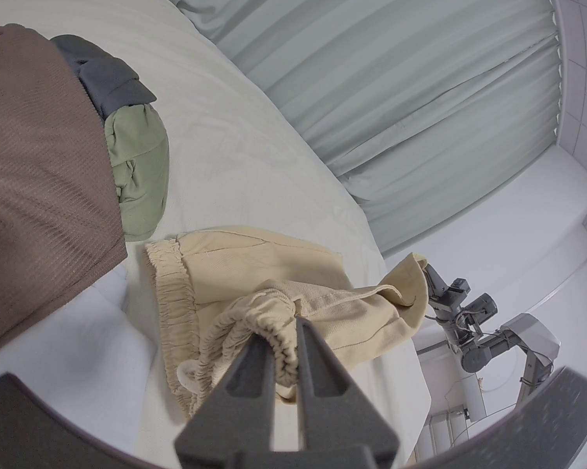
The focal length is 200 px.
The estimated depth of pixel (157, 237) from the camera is 6.5 inches.
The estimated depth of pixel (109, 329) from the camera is 3.4 inches.
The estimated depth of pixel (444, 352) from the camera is 70.7 inches.
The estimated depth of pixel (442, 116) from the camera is 39.6 inches.
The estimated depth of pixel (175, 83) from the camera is 10.9 inches.
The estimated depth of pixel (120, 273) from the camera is 4.6 inches.
